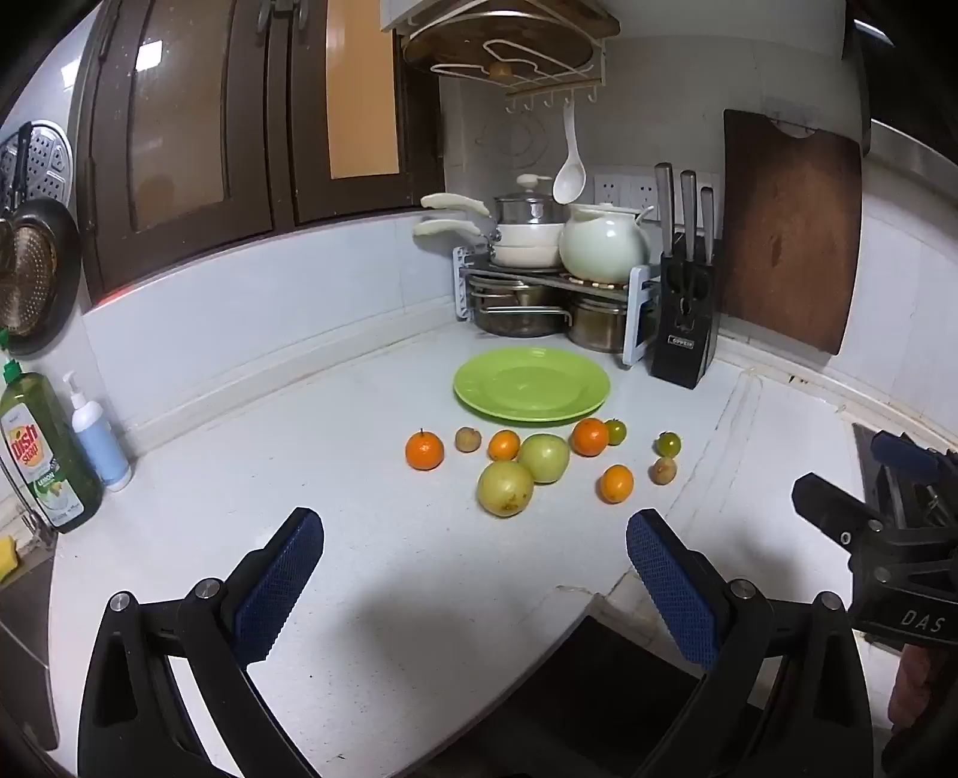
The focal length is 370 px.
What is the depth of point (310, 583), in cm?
25.8
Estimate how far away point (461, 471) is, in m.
0.381
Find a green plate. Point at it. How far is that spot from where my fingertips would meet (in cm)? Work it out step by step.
Where the fingertips would meet: at (474, 502), depth ≈ 13.1 cm
Green plate: at (517, 385), depth ≈ 52.7 cm
Forward = object depth − fingertip depth = 52.7 − 13.1 = 39.6 cm
Right of the fingertips ≈ 6.1 cm
Down from the fingertips ≈ -6.5 cm
Total distance = √(forward² + right² + down²) = √(39.6² + 6.1² + (-6.5)²) = 40.6 cm
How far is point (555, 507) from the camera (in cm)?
32.8
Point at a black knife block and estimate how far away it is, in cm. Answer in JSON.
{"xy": [690, 306], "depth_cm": 45.5}
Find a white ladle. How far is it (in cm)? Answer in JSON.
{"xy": [570, 182], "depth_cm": 57.5}
